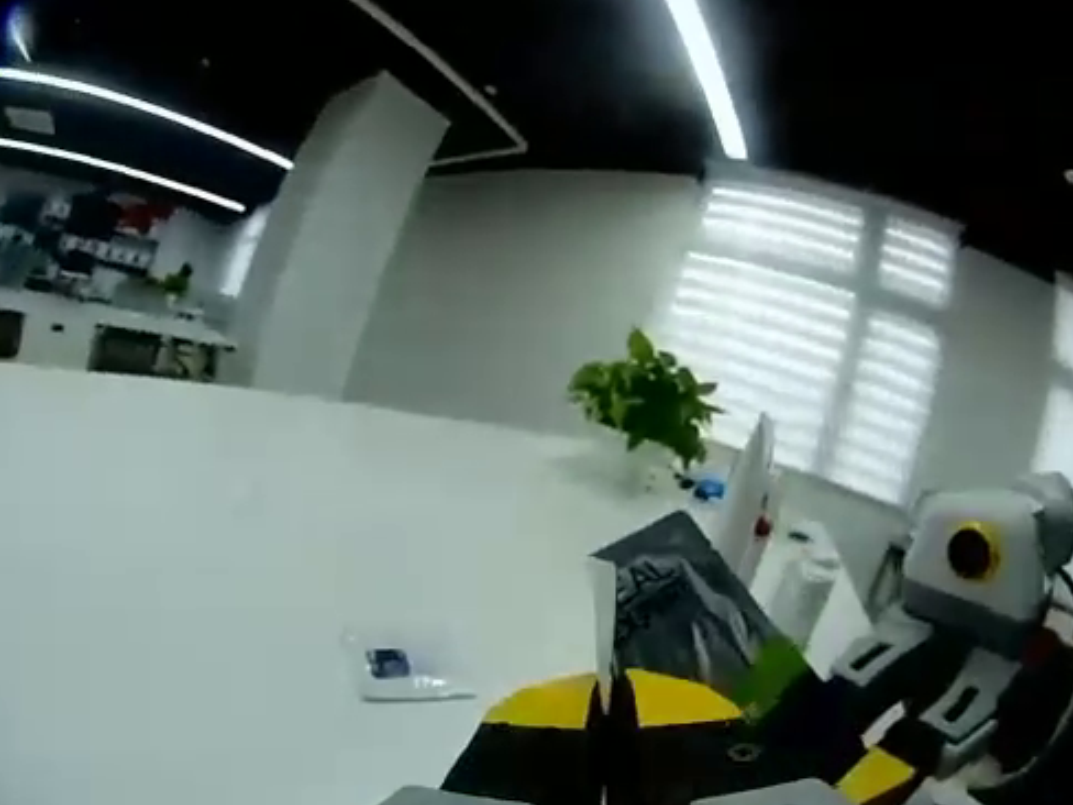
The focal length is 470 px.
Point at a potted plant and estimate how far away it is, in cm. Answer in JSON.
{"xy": [645, 394], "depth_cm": 104.2}
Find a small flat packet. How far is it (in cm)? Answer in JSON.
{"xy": [403, 671], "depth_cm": 22.0}
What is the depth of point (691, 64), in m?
1.480
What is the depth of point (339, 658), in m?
0.207
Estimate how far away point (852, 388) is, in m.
2.236
